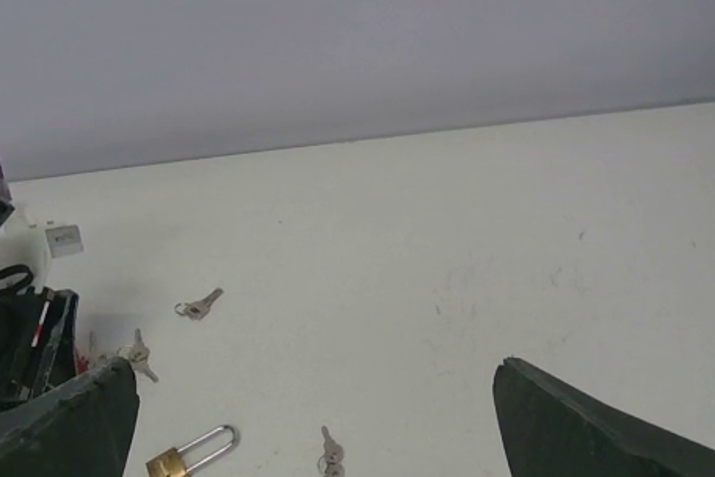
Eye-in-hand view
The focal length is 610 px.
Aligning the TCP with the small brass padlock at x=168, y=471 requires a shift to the left.
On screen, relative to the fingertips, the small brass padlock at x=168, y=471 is lower.
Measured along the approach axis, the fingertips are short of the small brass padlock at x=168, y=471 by 4 inches.
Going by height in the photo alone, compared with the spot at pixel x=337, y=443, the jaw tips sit higher.
